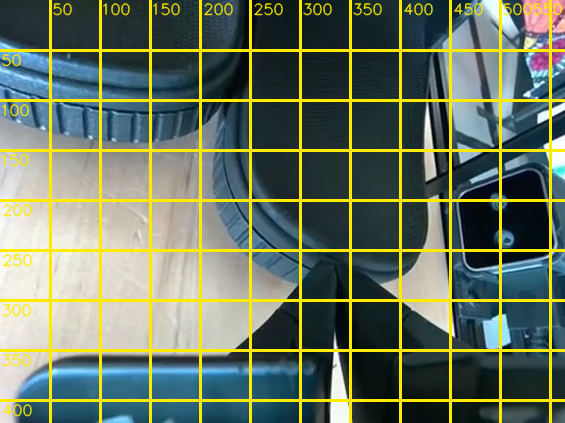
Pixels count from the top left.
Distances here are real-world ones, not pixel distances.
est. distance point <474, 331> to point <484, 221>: 55 mm
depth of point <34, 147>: 122 mm
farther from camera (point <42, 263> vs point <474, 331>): point <474, 331>
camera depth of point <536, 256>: 153 mm
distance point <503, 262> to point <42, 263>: 175 mm
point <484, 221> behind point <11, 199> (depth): 60 mm
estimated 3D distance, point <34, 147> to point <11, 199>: 18 mm
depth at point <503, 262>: 163 mm
